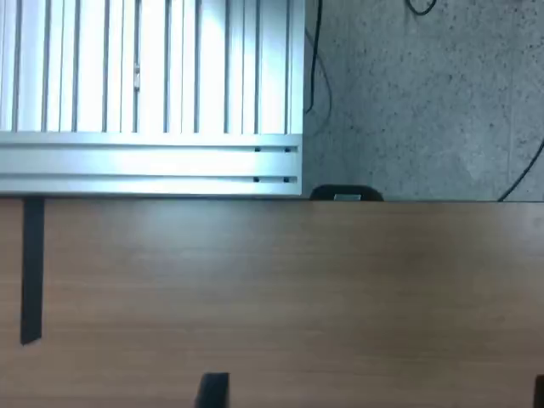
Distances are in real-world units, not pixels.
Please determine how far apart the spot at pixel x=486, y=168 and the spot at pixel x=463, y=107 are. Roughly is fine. Around 15 centimeters.
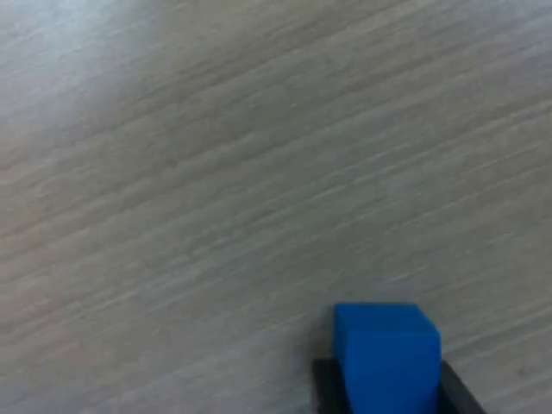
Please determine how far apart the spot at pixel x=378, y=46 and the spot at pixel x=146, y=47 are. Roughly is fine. Around 7 centimeters.
